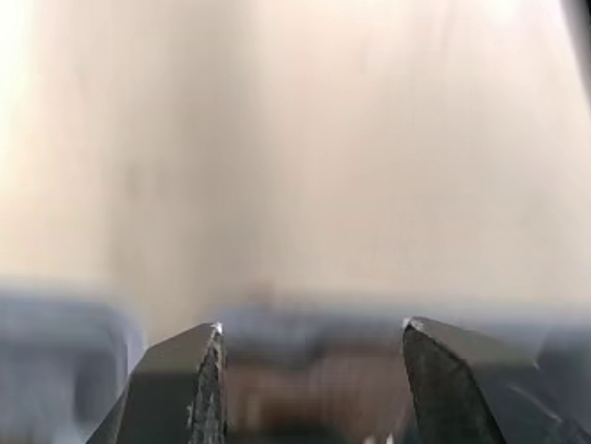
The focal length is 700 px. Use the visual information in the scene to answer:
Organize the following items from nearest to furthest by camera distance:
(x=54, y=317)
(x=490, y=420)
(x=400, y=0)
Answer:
1. (x=490, y=420)
2. (x=54, y=317)
3. (x=400, y=0)

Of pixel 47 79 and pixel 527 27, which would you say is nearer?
pixel 47 79

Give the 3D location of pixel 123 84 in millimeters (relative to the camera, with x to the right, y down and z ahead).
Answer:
(-56, -44, 229)

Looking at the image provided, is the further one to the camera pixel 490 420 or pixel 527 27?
pixel 527 27

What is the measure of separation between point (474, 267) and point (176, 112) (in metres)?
0.11

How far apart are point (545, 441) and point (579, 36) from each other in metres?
0.25

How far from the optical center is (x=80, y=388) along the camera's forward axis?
167mm

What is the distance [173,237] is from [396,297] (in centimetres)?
6.8

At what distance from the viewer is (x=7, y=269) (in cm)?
18.8

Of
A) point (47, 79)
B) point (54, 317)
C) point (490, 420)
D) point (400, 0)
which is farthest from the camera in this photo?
point (400, 0)

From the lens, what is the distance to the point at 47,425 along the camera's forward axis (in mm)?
162

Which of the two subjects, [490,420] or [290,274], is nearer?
[490,420]

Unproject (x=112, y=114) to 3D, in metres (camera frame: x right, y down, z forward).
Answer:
(-0.058, -0.034, 0.223)

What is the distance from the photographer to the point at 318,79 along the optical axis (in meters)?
0.25

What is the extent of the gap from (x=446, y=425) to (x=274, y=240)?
13.3 cm

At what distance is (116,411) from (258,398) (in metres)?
0.10

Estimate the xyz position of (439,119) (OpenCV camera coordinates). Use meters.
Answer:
(0.049, -0.035, 0.248)

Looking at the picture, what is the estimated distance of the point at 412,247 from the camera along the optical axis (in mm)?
220

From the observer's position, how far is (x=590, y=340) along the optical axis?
19.7cm

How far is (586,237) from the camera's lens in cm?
23.4

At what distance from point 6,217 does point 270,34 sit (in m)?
0.11

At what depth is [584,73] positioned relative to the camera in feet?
0.89

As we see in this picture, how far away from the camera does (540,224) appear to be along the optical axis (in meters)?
0.23
